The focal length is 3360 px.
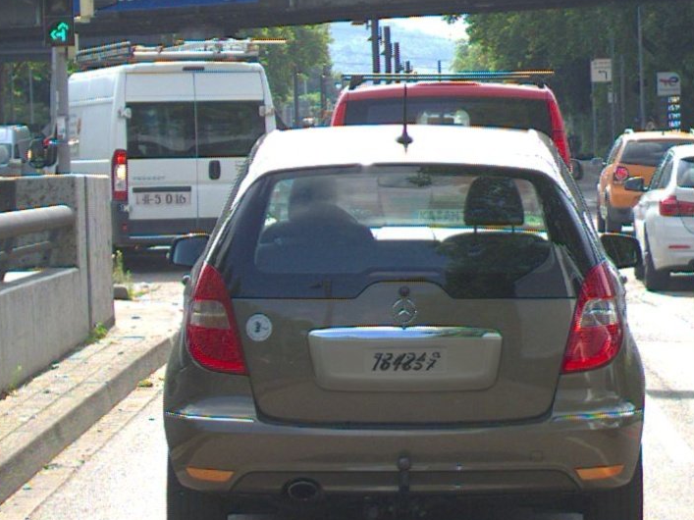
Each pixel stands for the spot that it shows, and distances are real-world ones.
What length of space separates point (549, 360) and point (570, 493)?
1.58 feet

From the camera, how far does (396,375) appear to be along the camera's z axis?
12.3 metres

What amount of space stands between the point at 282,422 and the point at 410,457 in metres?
0.48

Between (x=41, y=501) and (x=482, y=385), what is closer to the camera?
(x=482, y=385)

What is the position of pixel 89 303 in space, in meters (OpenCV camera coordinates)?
(-1.59, 0.27, 20.92)

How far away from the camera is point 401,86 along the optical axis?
24152mm

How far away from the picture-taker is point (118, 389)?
18497mm

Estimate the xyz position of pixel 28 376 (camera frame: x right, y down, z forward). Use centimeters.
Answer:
(-171, 62, 1813)

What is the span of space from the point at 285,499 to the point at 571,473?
3.75 ft

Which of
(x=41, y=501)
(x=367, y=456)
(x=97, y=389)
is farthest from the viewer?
(x=97, y=389)

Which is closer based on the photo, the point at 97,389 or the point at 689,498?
the point at 689,498

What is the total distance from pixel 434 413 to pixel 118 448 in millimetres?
4567

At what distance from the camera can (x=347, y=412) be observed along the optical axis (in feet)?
40.2

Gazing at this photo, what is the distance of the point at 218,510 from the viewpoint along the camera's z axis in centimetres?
1246

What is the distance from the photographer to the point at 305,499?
12517 millimetres

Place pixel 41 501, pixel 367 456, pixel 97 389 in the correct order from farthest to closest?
pixel 97 389 → pixel 41 501 → pixel 367 456

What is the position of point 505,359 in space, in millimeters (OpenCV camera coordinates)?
(570, 357, 12147)

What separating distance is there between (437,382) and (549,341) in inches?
17.6

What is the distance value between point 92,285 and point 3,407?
421cm

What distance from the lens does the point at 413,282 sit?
12.3 metres

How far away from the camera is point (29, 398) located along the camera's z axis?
58.9ft

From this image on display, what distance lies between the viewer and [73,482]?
15136 millimetres
